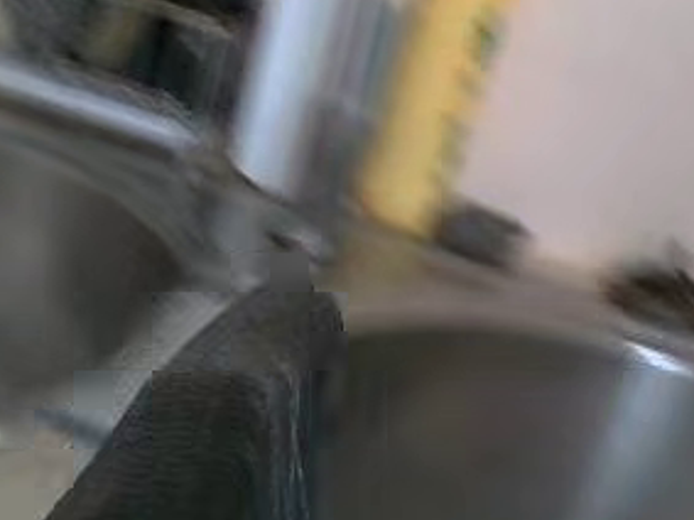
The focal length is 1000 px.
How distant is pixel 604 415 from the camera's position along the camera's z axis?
1.628ft

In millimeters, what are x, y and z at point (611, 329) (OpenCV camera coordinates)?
(139, 36, 509)

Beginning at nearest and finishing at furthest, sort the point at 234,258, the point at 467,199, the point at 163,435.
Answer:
the point at 163,435, the point at 234,258, the point at 467,199

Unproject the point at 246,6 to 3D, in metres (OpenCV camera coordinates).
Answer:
(-0.054, -0.140, 0.554)

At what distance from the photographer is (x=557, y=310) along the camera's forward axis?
20.44 inches

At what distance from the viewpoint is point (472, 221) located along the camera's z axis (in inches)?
22.04

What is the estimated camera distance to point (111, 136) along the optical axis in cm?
55.1

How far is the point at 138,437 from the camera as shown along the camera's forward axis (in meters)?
0.07

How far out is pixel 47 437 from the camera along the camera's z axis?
0.953 feet

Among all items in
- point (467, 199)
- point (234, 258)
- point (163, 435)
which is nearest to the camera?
point (163, 435)

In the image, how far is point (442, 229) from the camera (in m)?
0.56

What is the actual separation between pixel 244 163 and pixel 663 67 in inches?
9.50

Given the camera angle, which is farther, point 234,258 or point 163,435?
point 234,258

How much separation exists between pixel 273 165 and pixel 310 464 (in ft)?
1.54

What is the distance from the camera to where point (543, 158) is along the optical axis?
0.57 meters

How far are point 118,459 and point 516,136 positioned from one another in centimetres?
52.0

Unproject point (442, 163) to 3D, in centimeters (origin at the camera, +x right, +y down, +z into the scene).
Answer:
(5.4, -5.5, 55.2)

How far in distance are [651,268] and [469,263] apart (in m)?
0.11

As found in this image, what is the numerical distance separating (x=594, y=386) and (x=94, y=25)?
1.056ft

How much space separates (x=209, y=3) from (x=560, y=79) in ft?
0.65

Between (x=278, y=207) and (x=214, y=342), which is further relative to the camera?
(x=278, y=207)

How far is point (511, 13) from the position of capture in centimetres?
54.9
